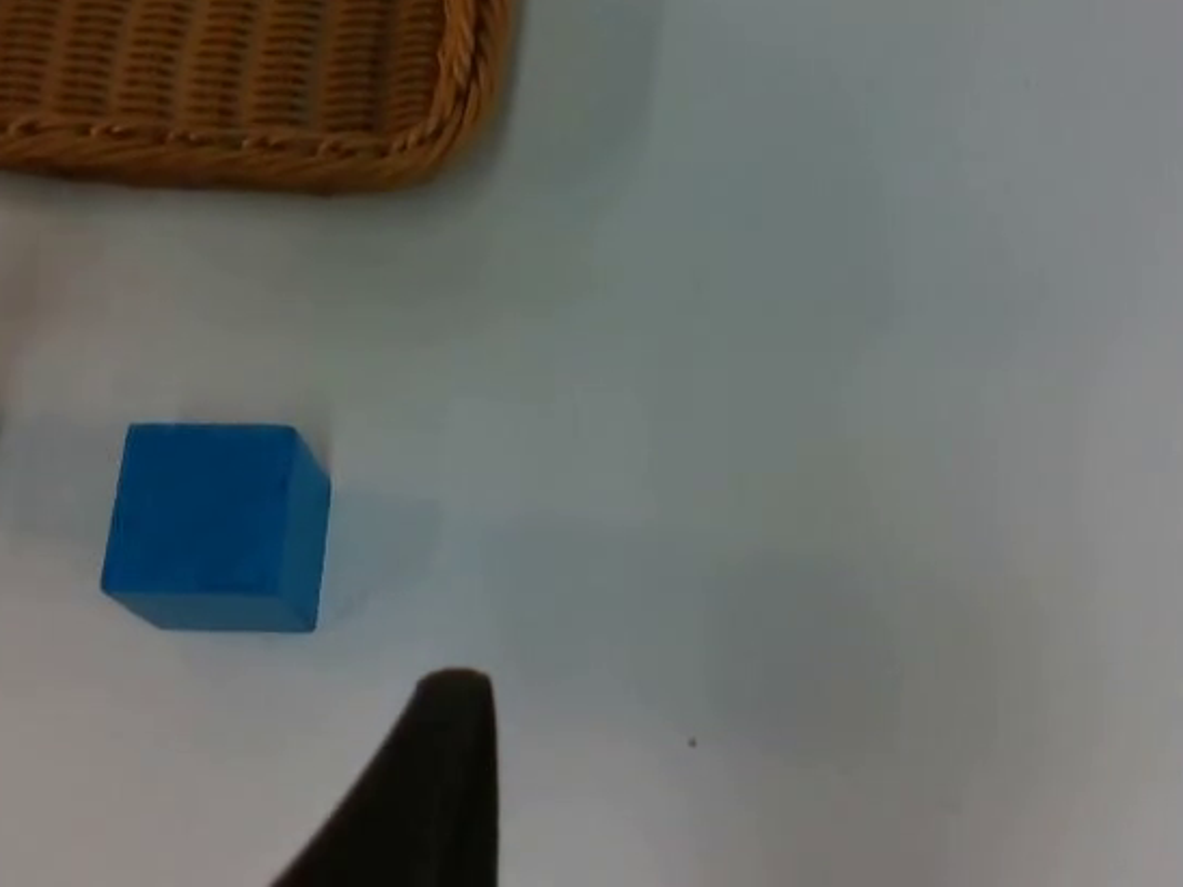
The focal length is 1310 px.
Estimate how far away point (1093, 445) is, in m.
0.409
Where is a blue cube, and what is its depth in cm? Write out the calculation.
Location: (214, 527)
Edge pixels: (111, 521), (326, 532)
Size in pixels = √((326 − 111)² + (532 − 521)²) = 215 px
Actual size ≈ 6.5 cm
Distance from the camera = focal length × actual size / size in pixels = 1310 × 6.5 / 215 = 39.6 cm
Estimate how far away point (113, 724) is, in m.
0.397
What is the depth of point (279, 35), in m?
0.474
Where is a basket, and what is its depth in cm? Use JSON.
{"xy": [167, 46], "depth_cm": 47.5}
